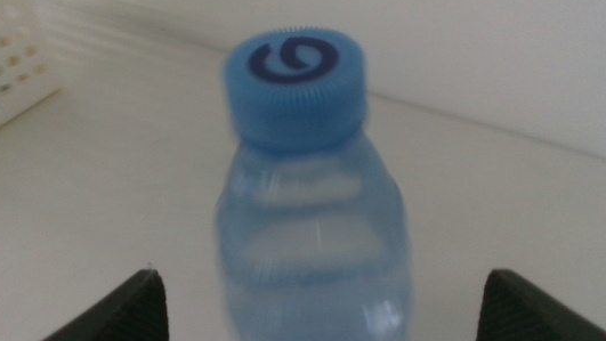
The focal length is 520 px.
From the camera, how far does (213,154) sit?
14.03 inches

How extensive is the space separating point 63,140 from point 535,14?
324 millimetres

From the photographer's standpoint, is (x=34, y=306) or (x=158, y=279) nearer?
(x=158, y=279)

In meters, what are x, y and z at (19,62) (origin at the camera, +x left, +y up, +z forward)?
(0.211, 0.081, 0.384)

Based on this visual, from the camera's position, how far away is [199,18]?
468 mm

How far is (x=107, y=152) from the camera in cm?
36.3

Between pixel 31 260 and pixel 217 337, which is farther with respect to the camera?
pixel 31 260

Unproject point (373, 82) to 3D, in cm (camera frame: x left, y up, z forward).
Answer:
(-5.4, 6.8, 39.9)

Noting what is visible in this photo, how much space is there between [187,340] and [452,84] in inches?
9.45

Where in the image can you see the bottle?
(313, 229)

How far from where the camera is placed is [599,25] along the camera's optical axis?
285mm

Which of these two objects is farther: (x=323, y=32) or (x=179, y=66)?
(x=179, y=66)

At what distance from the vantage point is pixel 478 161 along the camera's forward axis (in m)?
0.34

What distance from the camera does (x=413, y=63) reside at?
36.8cm

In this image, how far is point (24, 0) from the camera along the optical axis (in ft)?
1.21

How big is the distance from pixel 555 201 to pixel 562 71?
0.256 feet

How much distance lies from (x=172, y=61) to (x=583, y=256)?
34.5cm

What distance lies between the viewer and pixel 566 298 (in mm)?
261
